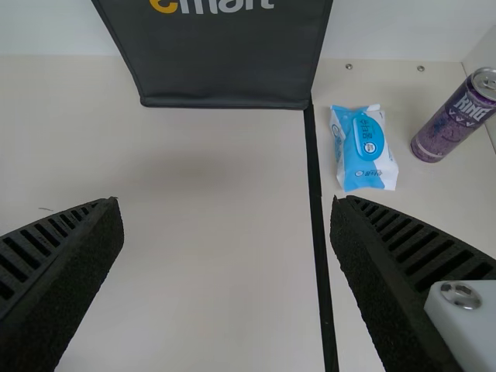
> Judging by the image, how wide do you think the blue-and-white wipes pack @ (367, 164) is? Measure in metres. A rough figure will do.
approx. 0.08 m
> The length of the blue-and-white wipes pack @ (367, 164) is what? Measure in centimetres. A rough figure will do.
approx. 13 cm
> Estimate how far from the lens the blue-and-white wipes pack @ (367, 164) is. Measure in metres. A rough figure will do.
approx. 0.44 m
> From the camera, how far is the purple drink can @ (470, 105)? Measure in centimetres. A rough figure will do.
approx. 38 cm
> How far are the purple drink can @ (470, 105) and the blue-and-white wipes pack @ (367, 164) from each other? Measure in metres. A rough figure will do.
approx. 0.14 m
